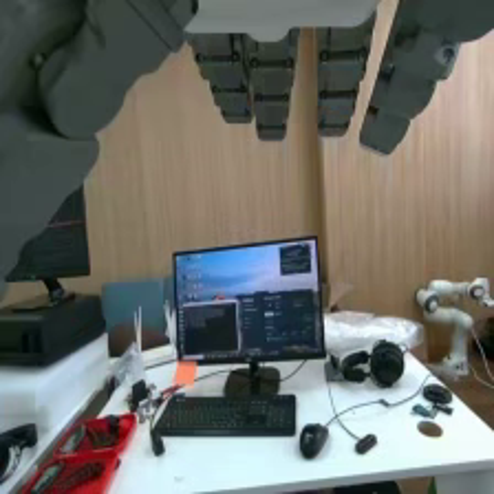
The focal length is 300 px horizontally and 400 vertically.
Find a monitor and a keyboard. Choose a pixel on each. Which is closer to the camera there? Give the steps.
Monitor: at (252, 305), depth ≈ 108.3 cm
Keyboard: at (184, 415), depth ≈ 96.4 cm
Compare the depths: 96.4 < 108.3
Answer: keyboard
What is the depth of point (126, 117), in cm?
275.1
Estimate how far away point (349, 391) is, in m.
1.008
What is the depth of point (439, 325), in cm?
266.3
